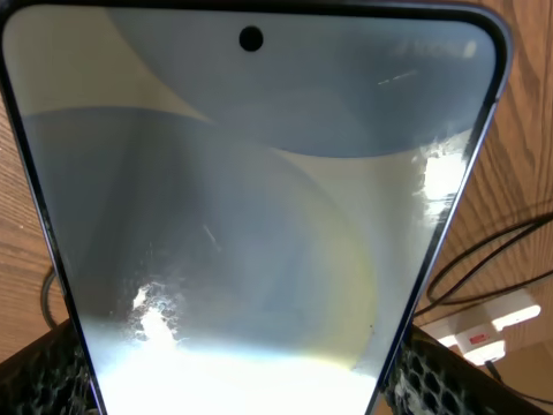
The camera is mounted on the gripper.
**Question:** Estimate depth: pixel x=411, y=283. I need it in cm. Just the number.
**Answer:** 7.5

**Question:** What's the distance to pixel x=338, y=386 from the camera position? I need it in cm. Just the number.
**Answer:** 9.2

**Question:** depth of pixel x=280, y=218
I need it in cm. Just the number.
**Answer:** 6.6

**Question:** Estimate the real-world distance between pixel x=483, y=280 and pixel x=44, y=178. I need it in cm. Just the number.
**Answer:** 46.8

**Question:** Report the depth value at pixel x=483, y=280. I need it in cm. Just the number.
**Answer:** 43.4

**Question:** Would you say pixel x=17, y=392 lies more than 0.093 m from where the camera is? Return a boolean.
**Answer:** false

